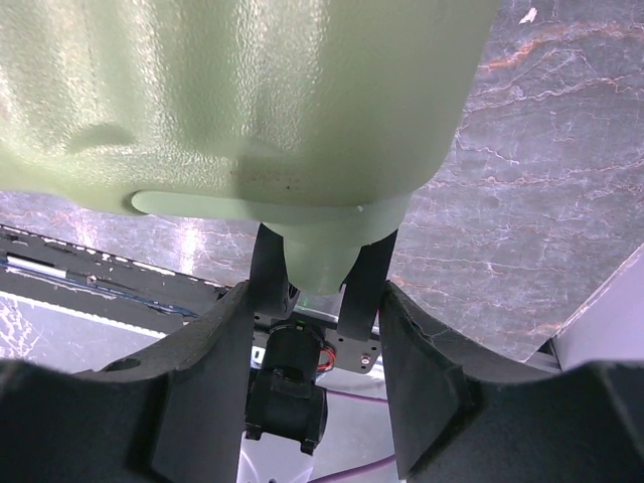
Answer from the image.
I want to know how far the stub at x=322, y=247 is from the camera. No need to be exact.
11 centimeters
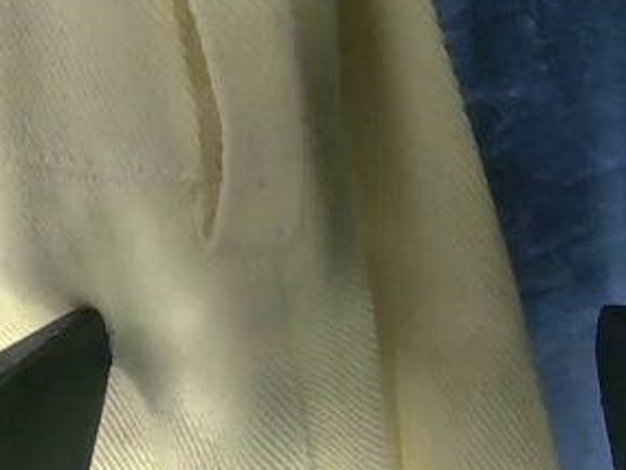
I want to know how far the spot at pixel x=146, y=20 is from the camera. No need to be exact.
13 centimeters
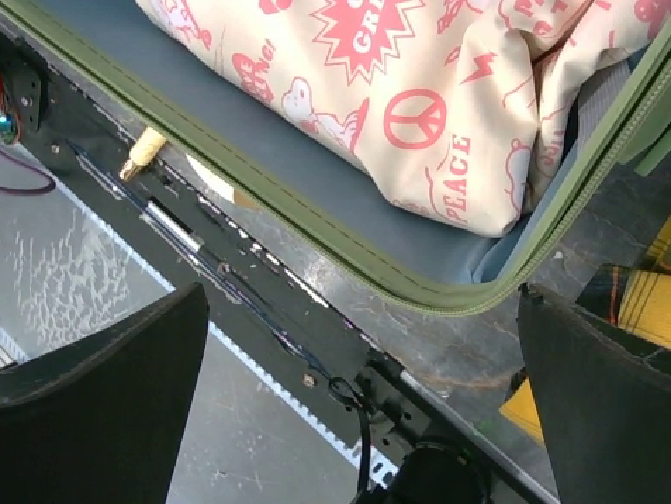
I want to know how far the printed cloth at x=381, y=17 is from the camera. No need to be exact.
24 centimeters
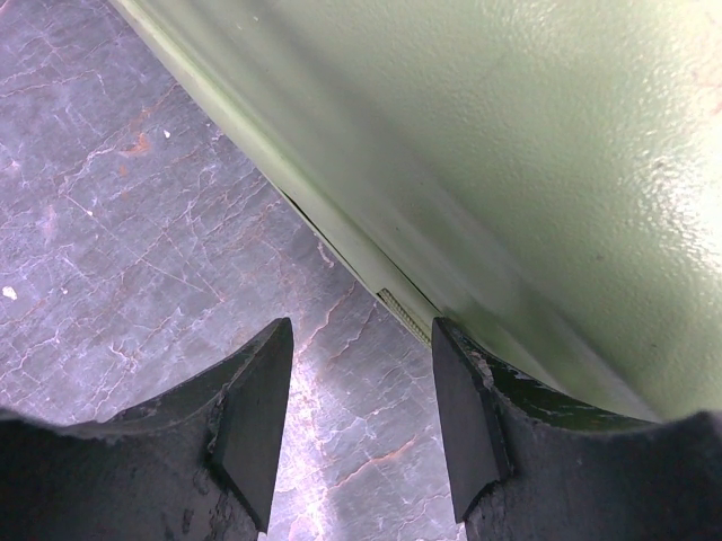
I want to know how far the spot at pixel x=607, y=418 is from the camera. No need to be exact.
7 centimeters
